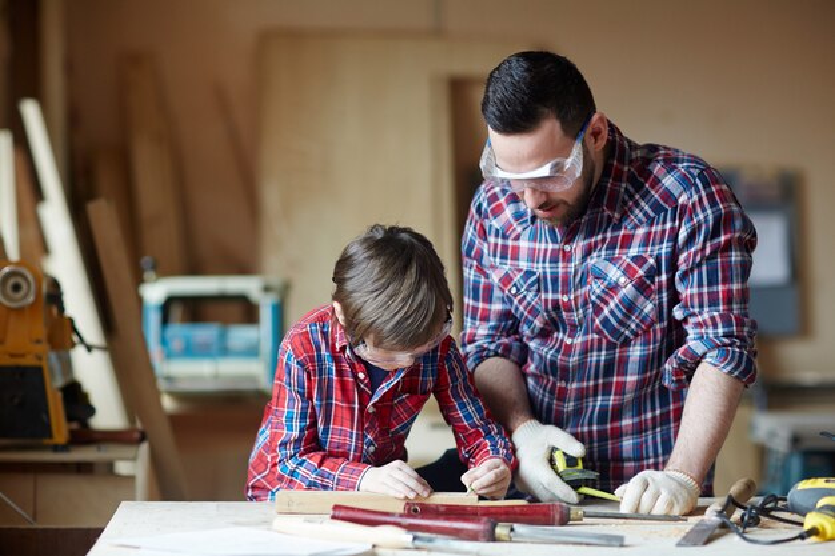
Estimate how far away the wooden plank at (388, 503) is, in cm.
196.3
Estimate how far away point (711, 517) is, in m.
1.898
